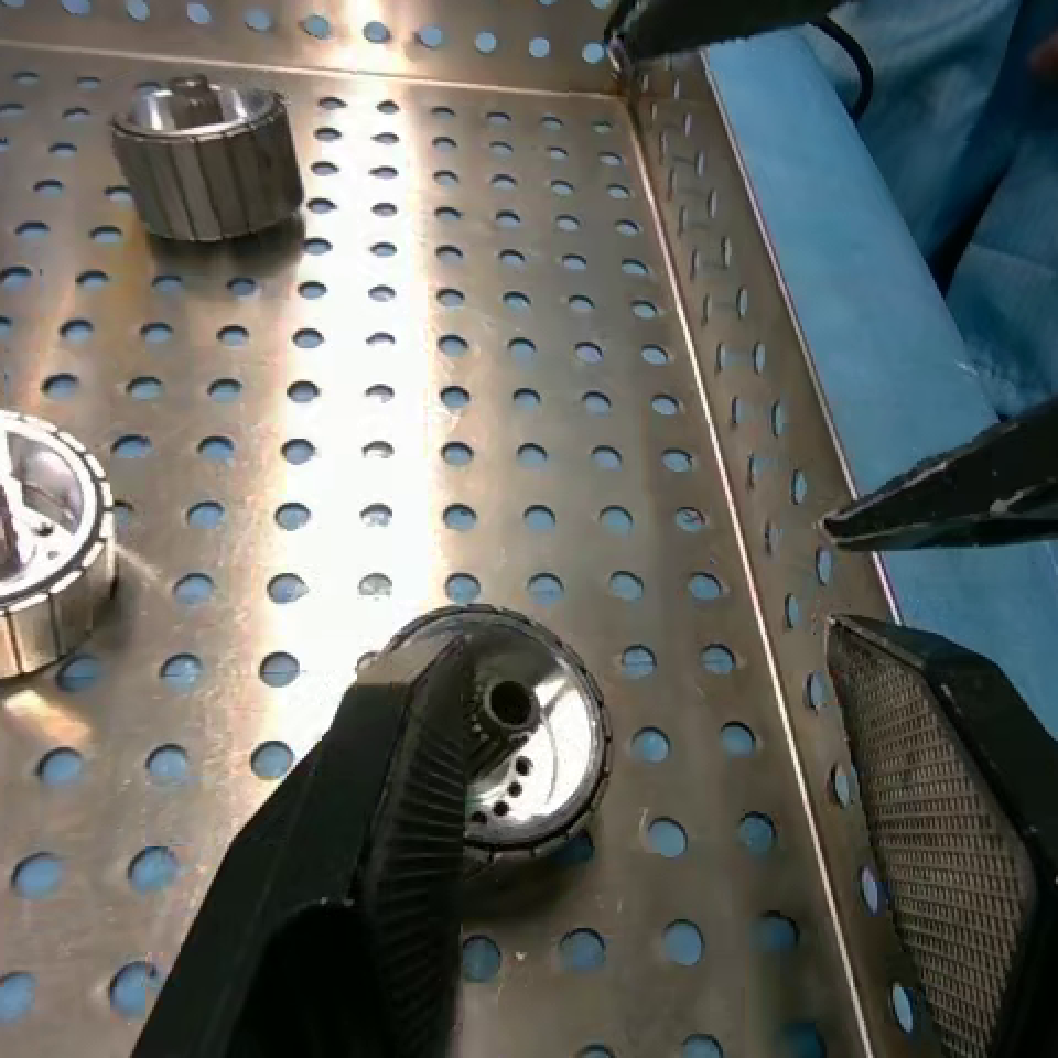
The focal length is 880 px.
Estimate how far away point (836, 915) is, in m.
0.134
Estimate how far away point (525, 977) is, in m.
0.122
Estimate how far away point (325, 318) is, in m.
0.185
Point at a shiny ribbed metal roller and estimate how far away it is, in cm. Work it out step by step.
Position in the image: (203, 148)
Edge pixels: (124, 175), (292, 138)
Size in the image = √((292 − 124)² + (175 − 138)²) = 172 px
Actual size ≈ 3.6 cm
Depth = focal length × actual size / size in the image = 880 × 3.6 / 172 = 18.4 cm
